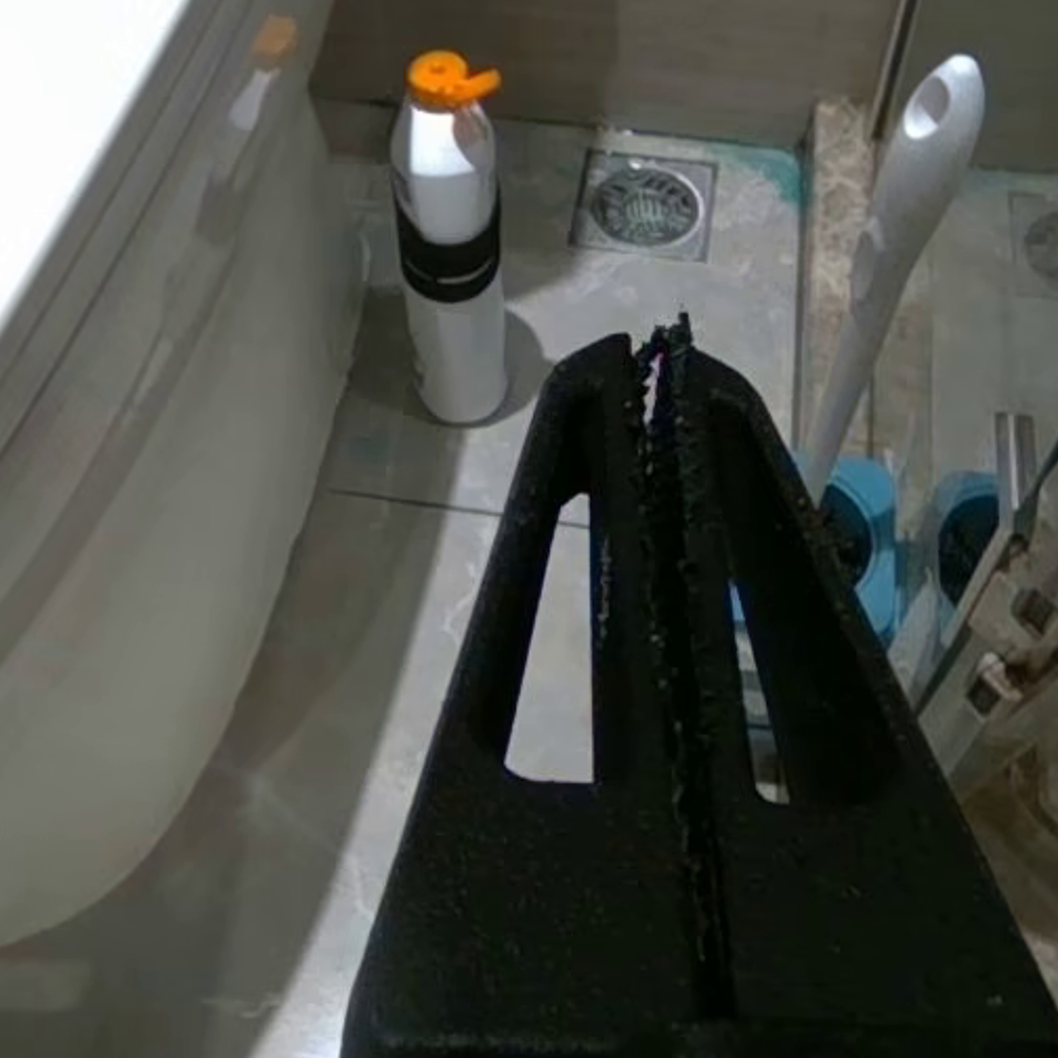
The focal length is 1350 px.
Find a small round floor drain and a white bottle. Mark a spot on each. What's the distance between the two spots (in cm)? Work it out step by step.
Small round floor drain: pixel (639, 204), depth ~ 97.1 cm
White bottle: pixel (443, 131), depth ~ 68.6 cm
Offset in the image plane ~ 12.9 cm
Depth offset = 97.1 - 68.6 = 28.5 cm
Distance = sqrt(offset in the image plane**2 + depth offset**2) = sqrt(12.9**2 + 28.5**2) = 31.3 cm
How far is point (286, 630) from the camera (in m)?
0.799
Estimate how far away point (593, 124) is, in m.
1.008
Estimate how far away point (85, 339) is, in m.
0.419
